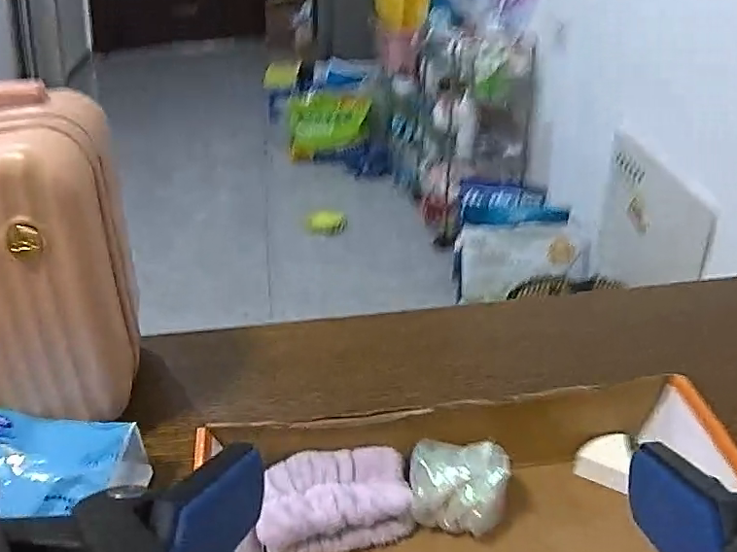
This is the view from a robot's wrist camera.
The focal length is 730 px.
Sweeping the gripper from the image's right edge toward its left edge, which object does it meet first, the crumpled iridescent plastic wad at (x=460, y=484) or the blue tissue pack at (x=44, y=463)?
Answer: the crumpled iridescent plastic wad
Between the crumpled iridescent plastic wad at (x=460, y=484) and the white wedge sponge at (x=602, y=458), which has the smaller pixel column number, counting from the image's left edge: the crumpled iridescent plastic wad at (x=460, y=484) or the white wedge sponge at (x=602, y=458)?
Answer: the crumpled iridescent plastic wad
With x increasing toward the image's left edge, which of the fluffy pink headband at (x=335, y=498) or the blue tissue pack at (x=44, y=463) has the smaller x?
Answer: the fluffy pink headband
If a hook dragged the white wedge sponge at (x=602, y=458) horizontally until it lined up with the picture's centre, would it move right or left?
Answer: left
